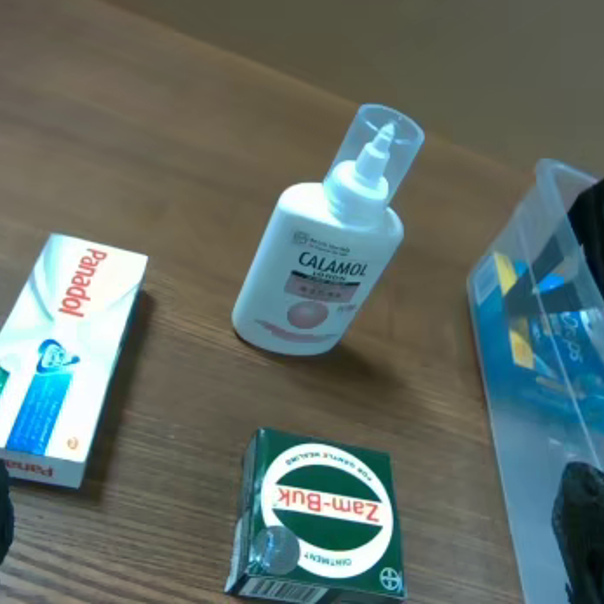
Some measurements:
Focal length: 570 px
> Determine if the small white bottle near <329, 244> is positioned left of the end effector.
no
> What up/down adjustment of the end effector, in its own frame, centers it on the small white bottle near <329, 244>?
2.0 cm down
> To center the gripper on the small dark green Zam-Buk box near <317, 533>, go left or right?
right
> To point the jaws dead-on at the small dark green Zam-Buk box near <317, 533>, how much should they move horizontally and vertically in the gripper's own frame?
1.3 cm right / 10.8 cm down
